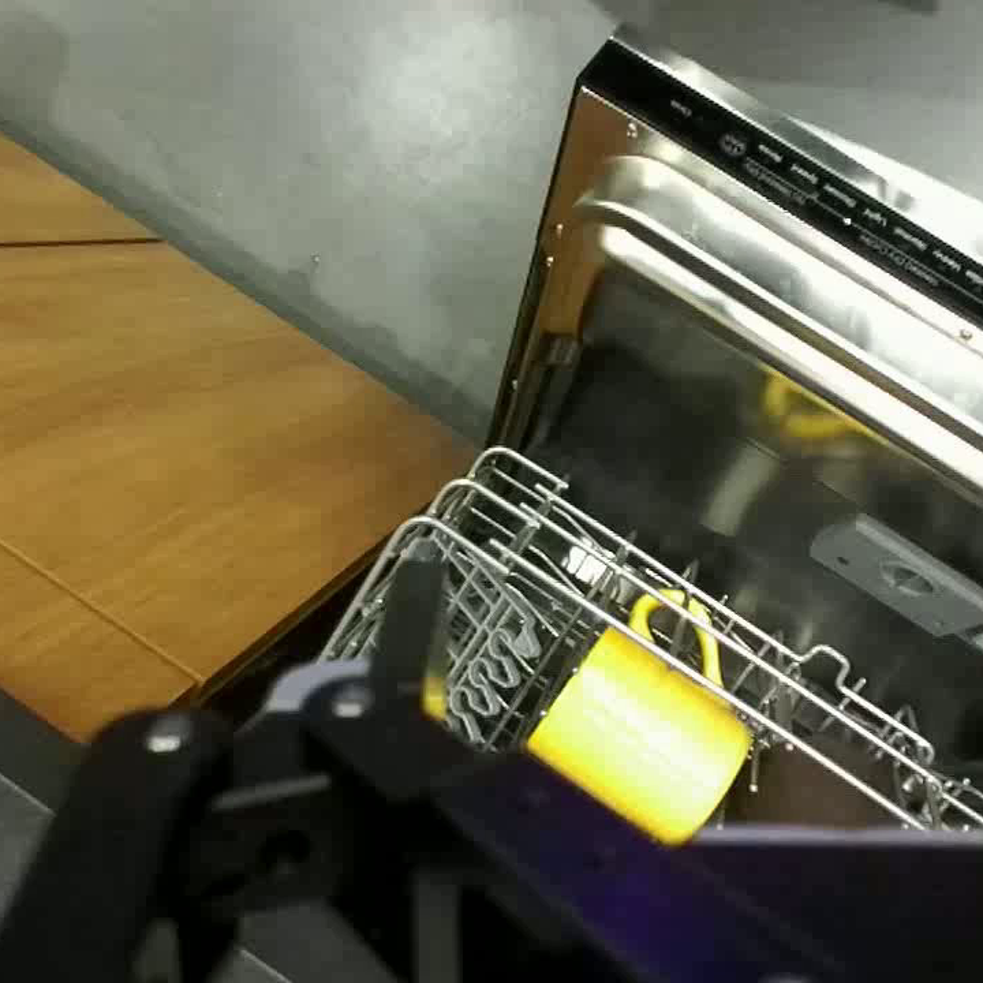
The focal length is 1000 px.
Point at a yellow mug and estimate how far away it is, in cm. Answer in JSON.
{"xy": [639, 735], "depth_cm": 53.0}
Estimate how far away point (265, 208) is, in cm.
127.2
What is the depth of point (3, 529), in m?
0.59
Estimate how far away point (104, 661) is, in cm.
53.5
